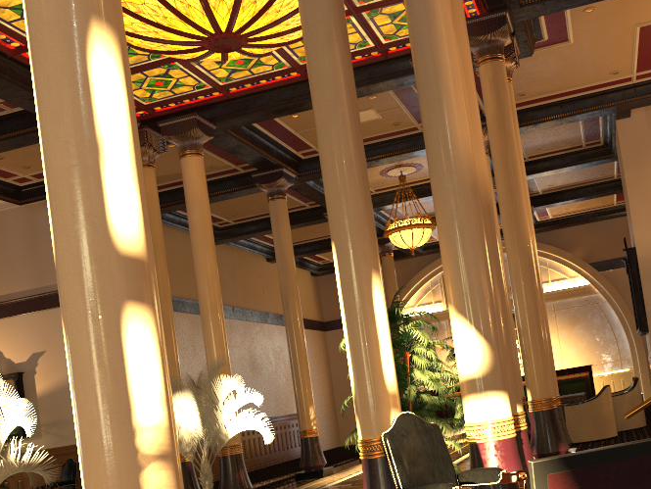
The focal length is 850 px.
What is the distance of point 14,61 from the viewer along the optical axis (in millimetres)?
11573

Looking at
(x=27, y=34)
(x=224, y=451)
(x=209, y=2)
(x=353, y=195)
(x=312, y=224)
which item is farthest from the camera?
(x=312, y=224)

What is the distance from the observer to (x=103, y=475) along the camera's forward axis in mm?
2996

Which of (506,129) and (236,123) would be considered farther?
(236,123)

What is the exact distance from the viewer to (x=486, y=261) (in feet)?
20.3

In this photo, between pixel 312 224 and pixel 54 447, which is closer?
pixel 54 447

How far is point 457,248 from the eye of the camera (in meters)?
6.17

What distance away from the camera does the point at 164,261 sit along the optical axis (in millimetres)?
13512

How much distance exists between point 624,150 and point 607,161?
3.20 meters

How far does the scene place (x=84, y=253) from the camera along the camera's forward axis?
10.3 feet

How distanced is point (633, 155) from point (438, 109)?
11.1m

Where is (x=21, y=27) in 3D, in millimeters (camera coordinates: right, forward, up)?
(-3557, 10846, 2476)

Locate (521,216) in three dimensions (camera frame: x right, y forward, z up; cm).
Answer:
(250, 1085, 37)

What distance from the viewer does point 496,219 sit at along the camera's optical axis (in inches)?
602

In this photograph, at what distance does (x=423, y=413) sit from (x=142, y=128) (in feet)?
27.2

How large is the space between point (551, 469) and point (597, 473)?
6.3 inches

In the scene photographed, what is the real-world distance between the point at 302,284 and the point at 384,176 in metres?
9.62

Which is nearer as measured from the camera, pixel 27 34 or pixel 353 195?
pixel 27 34

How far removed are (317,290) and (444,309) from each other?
453 centimetres

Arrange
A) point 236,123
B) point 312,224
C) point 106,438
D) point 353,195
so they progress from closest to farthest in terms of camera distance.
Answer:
point 106,438 < point 353,195 < point 236,123 < point 312,224

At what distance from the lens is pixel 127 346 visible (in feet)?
10.1

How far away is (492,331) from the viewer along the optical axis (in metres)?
6.06

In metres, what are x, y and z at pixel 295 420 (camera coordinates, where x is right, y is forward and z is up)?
(-0.85, 25.27, -5.27)
